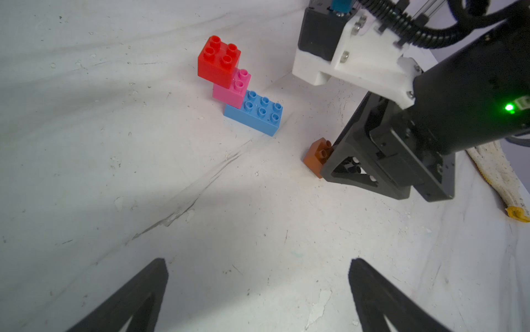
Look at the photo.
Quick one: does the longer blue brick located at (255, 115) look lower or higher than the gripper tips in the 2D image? In the 2D image, the longer blue brick located at (255, 115) appears higher than the gripper tips.
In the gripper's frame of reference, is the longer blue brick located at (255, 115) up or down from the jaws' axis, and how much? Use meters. The gripper should go 0.04 m up.
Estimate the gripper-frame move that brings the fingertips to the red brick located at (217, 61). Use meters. Move 0.04 m left, 0.09 m up and 0.13 m forward.
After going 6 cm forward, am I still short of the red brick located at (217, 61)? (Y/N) Y.
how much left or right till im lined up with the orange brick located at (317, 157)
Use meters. Close to 0.06 m right.
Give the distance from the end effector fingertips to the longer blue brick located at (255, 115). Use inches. 6 in.
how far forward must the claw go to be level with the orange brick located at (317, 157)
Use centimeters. About 13 cm along the axis.
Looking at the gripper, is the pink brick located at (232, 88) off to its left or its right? For the pink brick located at (232, 88), it's left.
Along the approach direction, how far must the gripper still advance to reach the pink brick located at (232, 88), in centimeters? The pink brick located at (232, 88): 13 cm.
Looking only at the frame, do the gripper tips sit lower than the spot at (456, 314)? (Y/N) N.
